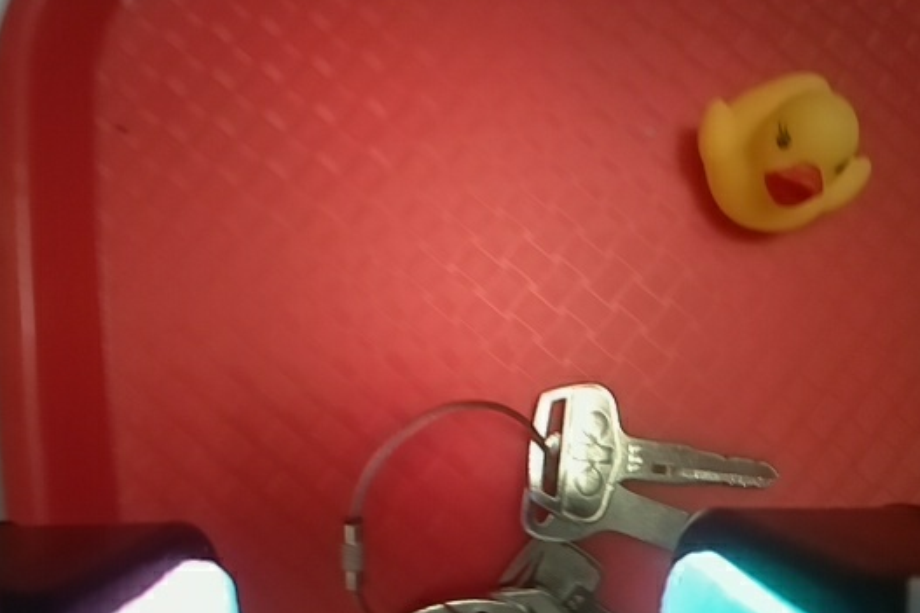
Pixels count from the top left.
Width-wise, the duck comes in at 2.9 cm.
Measured from the camera, the tray is 13.0 cm away.
Taking depth into account, the tray @ 327,185 and the duck @ 784,165 are 9.4 cm apart.
The depth of the duck is 10.6 cm.
